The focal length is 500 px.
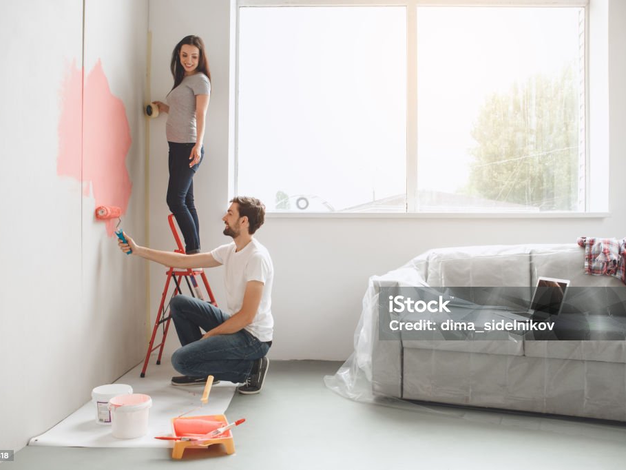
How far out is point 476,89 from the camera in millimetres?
3511

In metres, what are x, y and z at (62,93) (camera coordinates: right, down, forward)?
(-1.10, -0.62, 2.20)

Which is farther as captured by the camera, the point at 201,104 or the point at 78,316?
the point at 201,104

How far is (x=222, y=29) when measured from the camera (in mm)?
3315

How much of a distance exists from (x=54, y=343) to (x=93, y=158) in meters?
0.92

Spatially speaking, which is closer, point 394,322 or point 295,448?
point 295,448

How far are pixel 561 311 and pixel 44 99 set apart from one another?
260 centimetres

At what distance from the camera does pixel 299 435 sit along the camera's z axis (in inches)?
82.5

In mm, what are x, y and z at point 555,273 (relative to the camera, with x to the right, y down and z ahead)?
(1364, 215, 2833)

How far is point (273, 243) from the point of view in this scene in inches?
132

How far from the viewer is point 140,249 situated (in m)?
2.52

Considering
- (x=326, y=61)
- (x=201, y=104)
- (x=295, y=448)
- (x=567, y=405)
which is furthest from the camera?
(x=326, y=61)

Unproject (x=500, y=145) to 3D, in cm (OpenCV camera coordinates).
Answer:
(130, -63, 350)

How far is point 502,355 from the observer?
240 cm

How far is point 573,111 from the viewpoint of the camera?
140 inches

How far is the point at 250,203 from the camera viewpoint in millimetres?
2557

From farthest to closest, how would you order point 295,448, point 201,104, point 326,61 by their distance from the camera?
point 326,61
point 201,104
point 295,448

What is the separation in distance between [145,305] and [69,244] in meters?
1.09

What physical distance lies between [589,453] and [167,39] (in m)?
3.27

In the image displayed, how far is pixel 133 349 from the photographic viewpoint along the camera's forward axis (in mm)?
3042

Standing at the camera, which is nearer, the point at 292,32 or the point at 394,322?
the point at 394,322

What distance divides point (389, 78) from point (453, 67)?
0.46 meters

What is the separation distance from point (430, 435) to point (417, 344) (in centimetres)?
46
